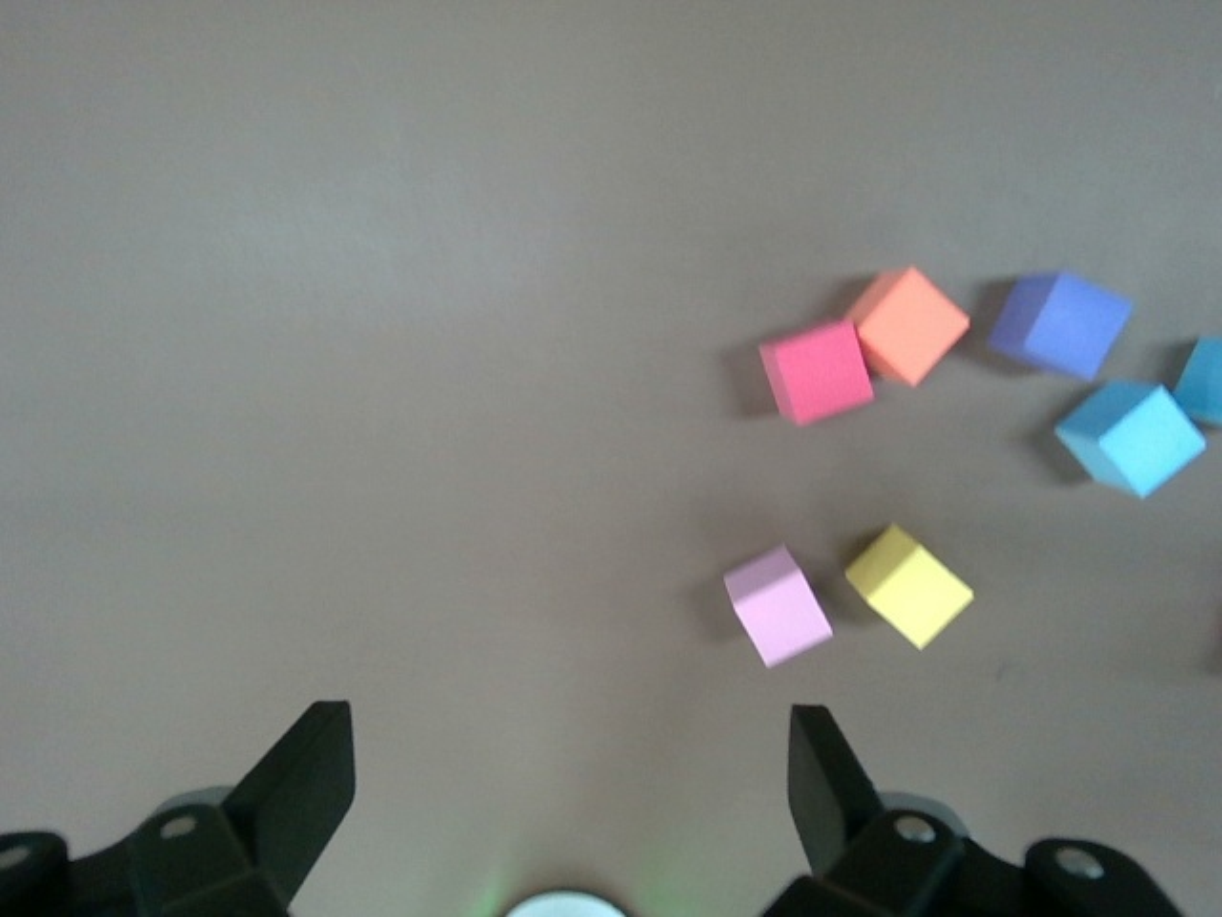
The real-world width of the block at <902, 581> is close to 8 centimeters.
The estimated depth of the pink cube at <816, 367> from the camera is 55 centimeters.
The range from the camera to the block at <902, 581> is 58 centimeters.
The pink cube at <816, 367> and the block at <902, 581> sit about 18 centimeters from each other.
